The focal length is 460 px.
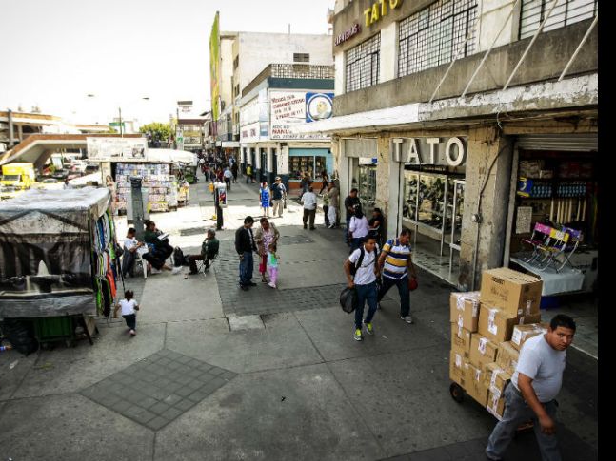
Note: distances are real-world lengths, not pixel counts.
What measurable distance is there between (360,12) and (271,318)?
10.4 m

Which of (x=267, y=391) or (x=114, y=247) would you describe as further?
(x=114, y=247)

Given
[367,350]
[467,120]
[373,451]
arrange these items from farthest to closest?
[467,120] → [367,350] → [373,451]

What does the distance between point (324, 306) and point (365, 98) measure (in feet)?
24.9

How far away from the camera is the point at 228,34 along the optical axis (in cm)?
4444

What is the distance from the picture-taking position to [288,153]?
26117 millimetres

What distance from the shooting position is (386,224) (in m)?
13.3

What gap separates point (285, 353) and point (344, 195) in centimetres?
1087

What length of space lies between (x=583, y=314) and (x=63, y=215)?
9.11 metres

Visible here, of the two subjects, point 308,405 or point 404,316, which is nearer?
point 308,405

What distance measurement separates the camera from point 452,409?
568cm

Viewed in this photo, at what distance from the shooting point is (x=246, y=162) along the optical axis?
40.9 m

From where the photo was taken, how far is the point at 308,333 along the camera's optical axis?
25.6 feet

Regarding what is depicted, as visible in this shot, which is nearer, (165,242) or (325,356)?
(325,356)

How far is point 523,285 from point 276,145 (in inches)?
885

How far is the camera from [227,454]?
4817mm

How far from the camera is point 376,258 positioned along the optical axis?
7.42 metres

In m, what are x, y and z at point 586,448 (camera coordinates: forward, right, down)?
(5.01, 2.99, 2.34)

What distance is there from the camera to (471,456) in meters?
4.85

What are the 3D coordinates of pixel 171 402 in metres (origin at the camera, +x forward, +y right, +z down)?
(5.73, -1.74, 2.20)

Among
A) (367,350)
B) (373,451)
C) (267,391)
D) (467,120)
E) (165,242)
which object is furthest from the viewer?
(165,242)

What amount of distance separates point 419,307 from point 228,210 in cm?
1356

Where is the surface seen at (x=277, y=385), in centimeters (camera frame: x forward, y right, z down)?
(616, -42, 210)
